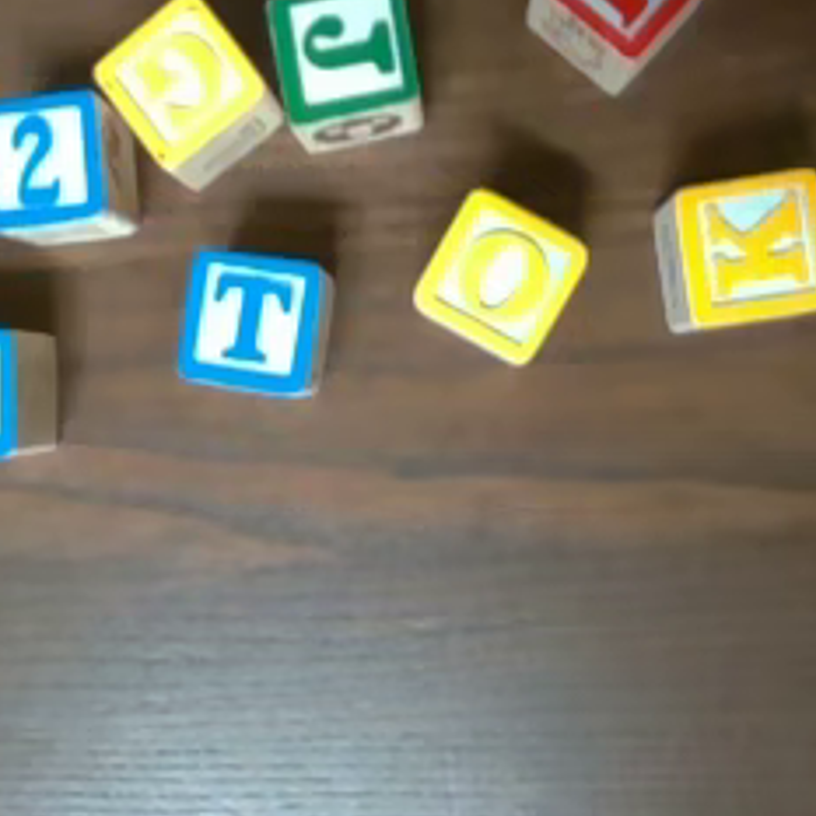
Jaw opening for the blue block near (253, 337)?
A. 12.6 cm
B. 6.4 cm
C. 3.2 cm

C.

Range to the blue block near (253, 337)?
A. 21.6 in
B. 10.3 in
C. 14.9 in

B.

